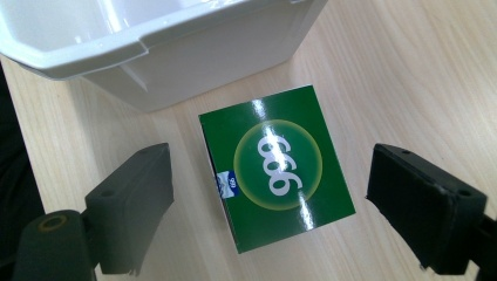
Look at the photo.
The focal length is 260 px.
(1) gripper aperture needed for the green box at 284,192? Answer in a sentence.
Solution: Measured across, the green box at 284,192 comes to 2.9 inches.
(2) Compute the norm of the vector from the green box at 284,192 to the white bin at 160,49. Answer in a sentence.
Solution: The direct distance between the green box at 284,192 and the white bin at 160,49 works out to 4.1 inches.
(3) how far away is the white bin at 160,49 from the camera in this shot
Answer in a sentence.
Solution: Looking through the camera, the white bin at 160,49 is about 4.9 inches away.
(4) Depth estimate for the green box at 284,192, please. Answer in a sentence.
Solution: From the lens, the green box at 284,192 is about 6.0 inches away.
